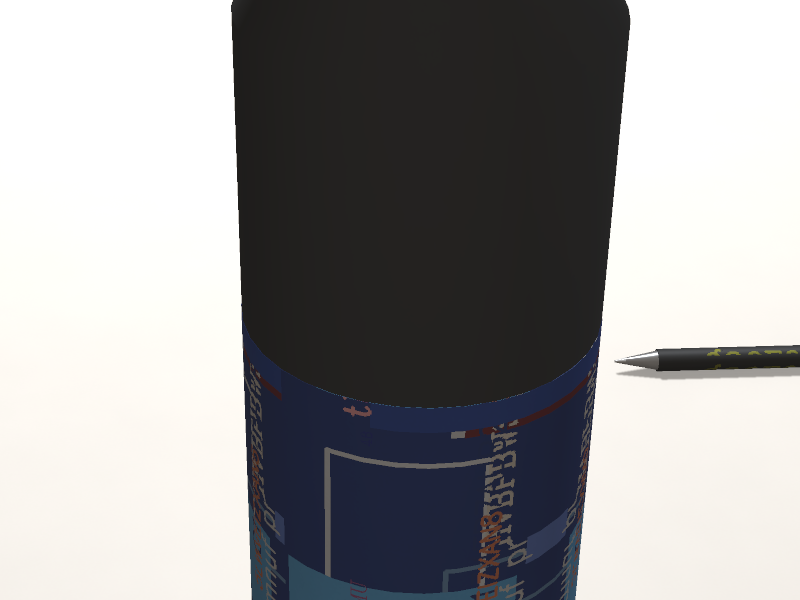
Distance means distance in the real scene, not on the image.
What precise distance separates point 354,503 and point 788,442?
28.0 centimetres

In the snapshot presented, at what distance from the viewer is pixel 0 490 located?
604mm

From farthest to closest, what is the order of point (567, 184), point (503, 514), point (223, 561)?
point (223, 561) → point (503, 514) → point (567, 184)

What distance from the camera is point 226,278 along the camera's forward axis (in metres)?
0.73

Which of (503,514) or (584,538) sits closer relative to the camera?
(503,514)

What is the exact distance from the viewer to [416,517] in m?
0.40

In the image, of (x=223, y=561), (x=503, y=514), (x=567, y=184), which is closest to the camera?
(x=567, y=184)

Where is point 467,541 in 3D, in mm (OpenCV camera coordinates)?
(16, 57, 407)

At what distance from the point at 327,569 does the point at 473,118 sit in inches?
5.02

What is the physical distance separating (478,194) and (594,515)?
0.27 meters

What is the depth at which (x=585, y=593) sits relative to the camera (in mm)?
564

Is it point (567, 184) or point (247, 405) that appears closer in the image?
point (567, 184)

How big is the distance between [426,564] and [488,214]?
0.10m

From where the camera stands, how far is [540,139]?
356 mm

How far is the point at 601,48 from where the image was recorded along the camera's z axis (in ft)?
1.18

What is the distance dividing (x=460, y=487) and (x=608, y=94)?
0.318ft

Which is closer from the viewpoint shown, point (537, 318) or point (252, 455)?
point (537, 318)

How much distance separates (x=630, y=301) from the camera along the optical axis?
71.8 centimetres

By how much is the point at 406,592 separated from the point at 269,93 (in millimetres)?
128

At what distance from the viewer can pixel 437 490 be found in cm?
39.7

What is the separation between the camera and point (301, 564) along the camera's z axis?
42.2cm

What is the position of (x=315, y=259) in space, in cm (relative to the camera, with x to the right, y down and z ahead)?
(-1.8, -0.9, 37.3)

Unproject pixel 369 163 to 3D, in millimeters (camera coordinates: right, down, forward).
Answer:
(-6, -28, 354)
